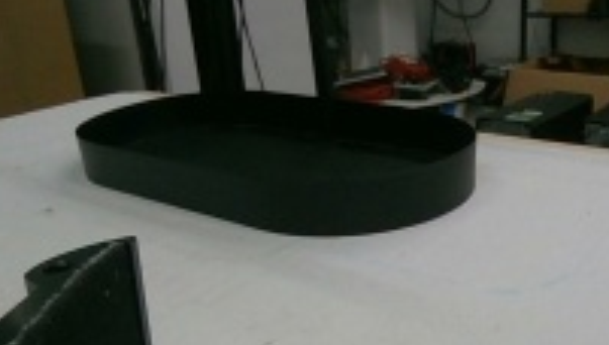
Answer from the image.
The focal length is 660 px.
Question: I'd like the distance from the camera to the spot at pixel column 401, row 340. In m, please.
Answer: Approximately 0.231 metres.

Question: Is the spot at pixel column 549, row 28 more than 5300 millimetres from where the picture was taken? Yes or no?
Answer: no

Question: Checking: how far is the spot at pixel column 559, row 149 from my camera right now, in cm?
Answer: Depth: 43.9 centimetres.

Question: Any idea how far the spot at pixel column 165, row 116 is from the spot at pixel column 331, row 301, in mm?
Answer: I'd say 330 millimetres.

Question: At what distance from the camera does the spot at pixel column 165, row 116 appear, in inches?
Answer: Estimated at 21.9 inches.

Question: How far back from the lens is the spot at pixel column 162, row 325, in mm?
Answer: 265 millimetres.

